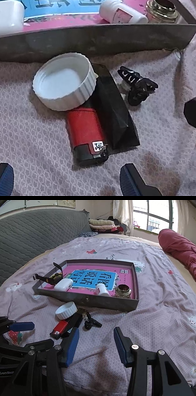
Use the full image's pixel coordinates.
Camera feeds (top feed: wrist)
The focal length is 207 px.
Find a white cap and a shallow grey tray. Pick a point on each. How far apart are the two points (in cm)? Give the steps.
White cap: at (64, 81), depth ≈ 16.2 cm
Shallow grey tray: at (38, 44), depth ≈ 16.2 cm
Difference across the image ≈ 3.8 cm
Depth difference = 16.2 - 16.2 = 0.0 cm
Total distance = √(difference across the image² + depth difference²) = √(3.8² + 0.0²) = 3.8 cm
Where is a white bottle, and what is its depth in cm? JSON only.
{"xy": [121, 12], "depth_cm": 17.9}
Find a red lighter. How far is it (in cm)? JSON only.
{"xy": [87, 133], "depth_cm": 15.0}
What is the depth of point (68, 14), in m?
0.209
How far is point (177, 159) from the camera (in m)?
0.140
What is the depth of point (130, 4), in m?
0.233
